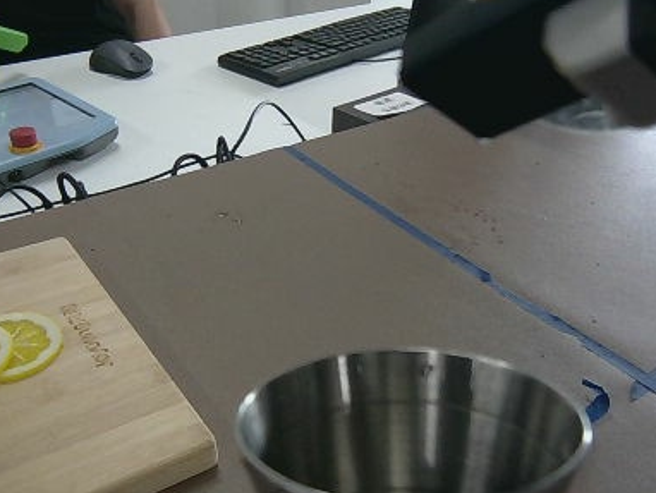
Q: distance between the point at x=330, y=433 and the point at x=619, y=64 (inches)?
2.9 inches.

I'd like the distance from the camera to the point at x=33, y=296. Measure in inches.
19.7 inches.

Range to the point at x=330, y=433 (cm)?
13.6 centimeters.

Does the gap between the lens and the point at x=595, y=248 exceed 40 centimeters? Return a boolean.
True

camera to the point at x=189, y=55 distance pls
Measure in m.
1.295 meters.

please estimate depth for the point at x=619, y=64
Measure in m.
0.103 meters.

